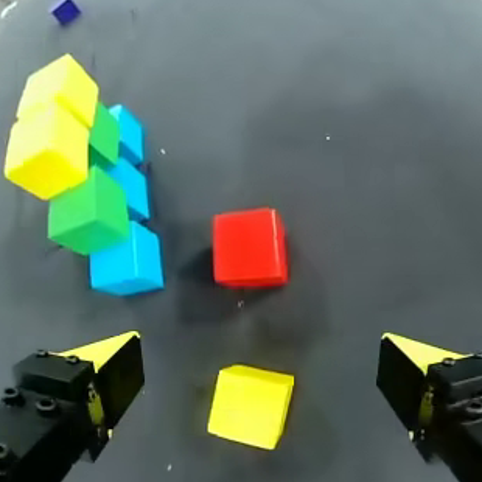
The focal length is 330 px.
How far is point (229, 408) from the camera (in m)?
0.12
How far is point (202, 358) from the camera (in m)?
0.16
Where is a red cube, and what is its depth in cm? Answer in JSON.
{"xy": [249, 238], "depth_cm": 14.6}
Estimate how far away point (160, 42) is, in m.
0.25
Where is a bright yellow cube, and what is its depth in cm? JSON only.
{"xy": [62, 83], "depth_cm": 12.6}
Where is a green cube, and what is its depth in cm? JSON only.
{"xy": [86, 218], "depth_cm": 13.1}
